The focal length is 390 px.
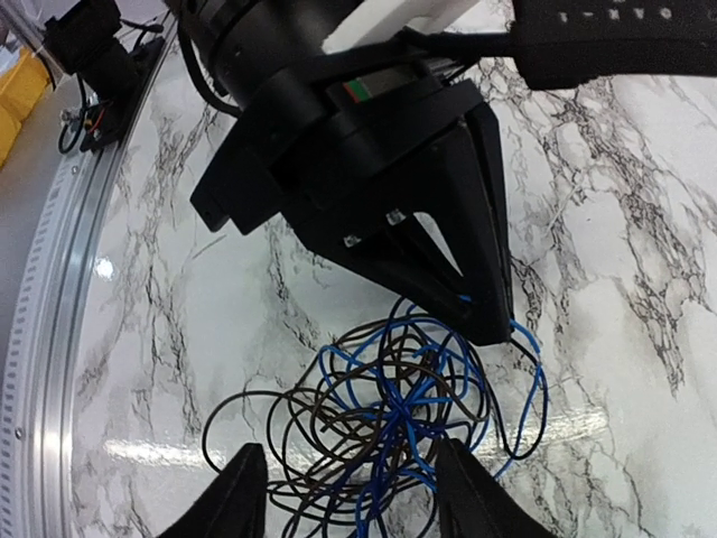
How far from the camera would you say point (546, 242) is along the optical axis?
0.638ft

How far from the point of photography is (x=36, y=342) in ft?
0.849

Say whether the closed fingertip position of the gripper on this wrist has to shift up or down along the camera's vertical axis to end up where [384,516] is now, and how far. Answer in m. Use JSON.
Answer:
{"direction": "down", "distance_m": 0.067}

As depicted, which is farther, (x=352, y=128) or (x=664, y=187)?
(x=664, y=187)

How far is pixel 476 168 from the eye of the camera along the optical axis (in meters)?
0.098

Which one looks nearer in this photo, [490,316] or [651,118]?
[490,316]

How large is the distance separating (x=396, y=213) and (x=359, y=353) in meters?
0.103

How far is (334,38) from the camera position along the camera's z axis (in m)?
0.082

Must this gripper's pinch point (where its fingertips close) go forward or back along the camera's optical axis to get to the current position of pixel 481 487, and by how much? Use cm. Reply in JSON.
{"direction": "back", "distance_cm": 2.5}

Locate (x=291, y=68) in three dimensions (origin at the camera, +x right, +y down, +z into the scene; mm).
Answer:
(-11, -39, 69)

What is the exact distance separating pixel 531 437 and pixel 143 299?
252 mm

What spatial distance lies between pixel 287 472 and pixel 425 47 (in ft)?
0.623

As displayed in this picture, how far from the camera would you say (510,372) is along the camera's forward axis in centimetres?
17.2

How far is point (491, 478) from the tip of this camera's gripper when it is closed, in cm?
3.7

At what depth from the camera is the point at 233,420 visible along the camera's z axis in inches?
7.62

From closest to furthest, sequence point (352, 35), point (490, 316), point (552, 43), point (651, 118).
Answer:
point (552, 43)
point (352, 35)
point (490, 316)
point (651, 118)

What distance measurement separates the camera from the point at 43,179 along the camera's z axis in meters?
0.368

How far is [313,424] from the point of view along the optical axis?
0.182m

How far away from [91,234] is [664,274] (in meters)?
0.427

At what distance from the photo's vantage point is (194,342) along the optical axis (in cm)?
22.0

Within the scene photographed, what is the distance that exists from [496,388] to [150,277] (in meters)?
0.232

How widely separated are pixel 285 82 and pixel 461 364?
15.0 centimetres

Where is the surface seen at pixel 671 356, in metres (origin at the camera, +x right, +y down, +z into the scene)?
(0.170, 0.048, 0.150)

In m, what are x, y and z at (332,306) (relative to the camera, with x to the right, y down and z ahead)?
(-0.009, 0.022, 0.209)

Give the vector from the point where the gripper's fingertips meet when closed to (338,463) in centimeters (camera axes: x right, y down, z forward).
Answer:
(-0.6, 4.4, 7.8)

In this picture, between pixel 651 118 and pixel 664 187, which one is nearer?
pixel 664 187

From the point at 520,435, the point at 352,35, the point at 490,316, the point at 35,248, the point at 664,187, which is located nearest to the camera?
the point at 352,35
